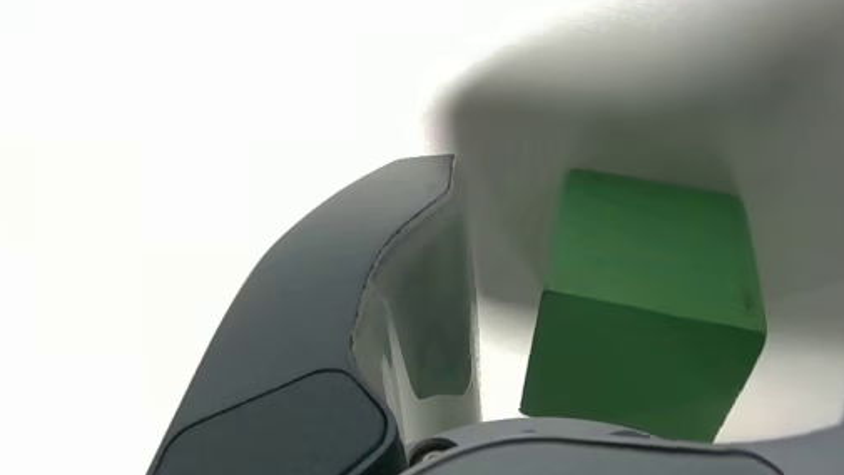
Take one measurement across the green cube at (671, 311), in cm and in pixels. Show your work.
True size ≈ 3.8 cm
Endpoints: (545, 290), (765, 328)
Size in the image = √((765 − 545)² + (328 − 290)²) = 223 px
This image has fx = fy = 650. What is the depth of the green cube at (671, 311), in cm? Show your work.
Depth = focal length × true size / size in the image = 650 × 3.8 / 223 = 11.1 cm
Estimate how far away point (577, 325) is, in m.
0.119
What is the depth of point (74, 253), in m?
0.213
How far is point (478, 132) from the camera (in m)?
0.148
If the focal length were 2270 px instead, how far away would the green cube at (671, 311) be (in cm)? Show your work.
Depth = focal length × true size / size in the image = 2270 × 3.8 / 223 = 38.7 cm
